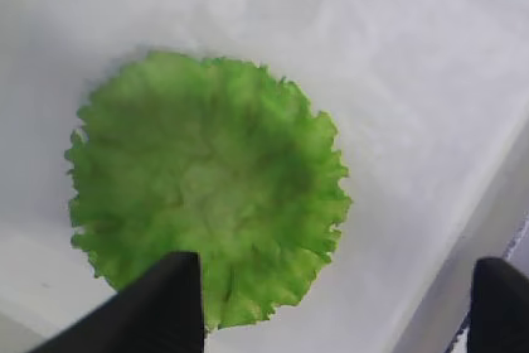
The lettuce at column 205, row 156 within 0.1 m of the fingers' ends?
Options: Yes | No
No
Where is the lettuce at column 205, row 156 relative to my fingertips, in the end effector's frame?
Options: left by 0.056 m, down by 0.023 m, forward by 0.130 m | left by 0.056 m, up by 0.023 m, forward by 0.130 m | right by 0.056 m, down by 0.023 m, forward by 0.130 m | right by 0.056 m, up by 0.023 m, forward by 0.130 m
left by 0.056 m, down by 0.023 m, forward by 0.130 m
